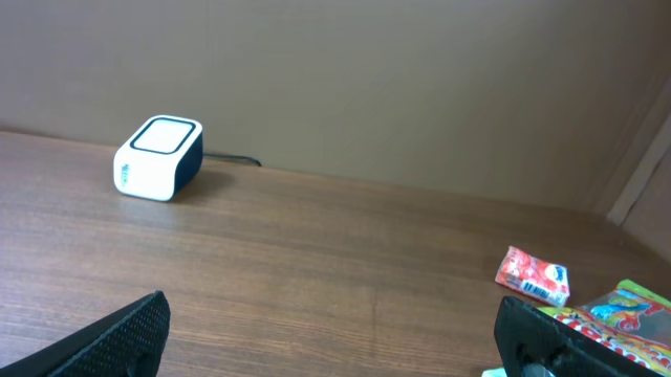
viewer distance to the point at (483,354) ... 317 mm.
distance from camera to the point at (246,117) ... 598 mm.
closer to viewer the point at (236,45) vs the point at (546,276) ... The point at (546,276).
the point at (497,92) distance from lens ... 567 mm.
